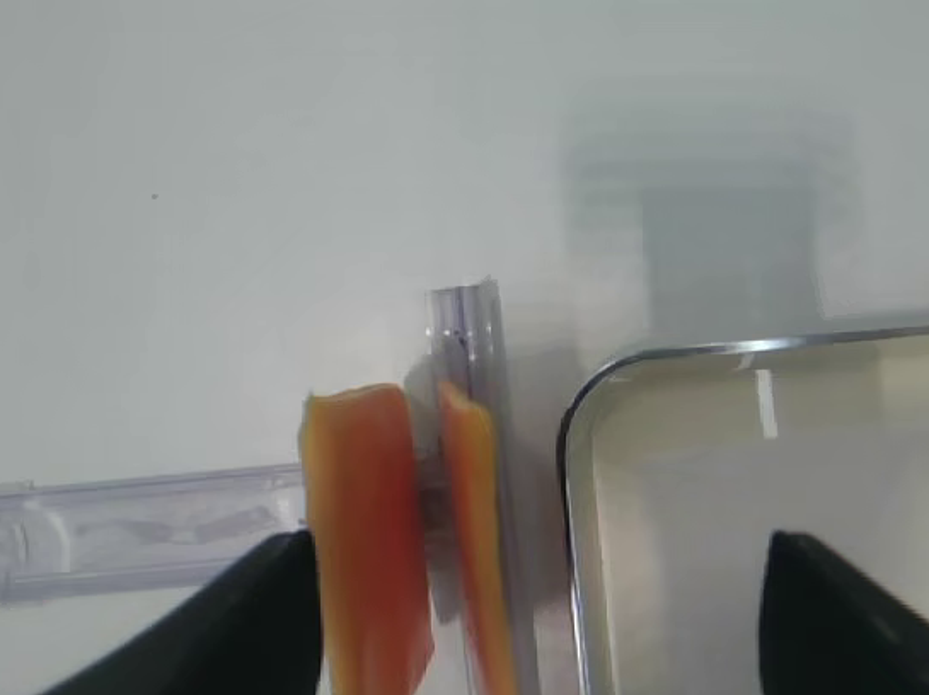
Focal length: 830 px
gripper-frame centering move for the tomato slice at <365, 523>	left: 4 cm, down: 3 cm
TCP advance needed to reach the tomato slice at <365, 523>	6 cm
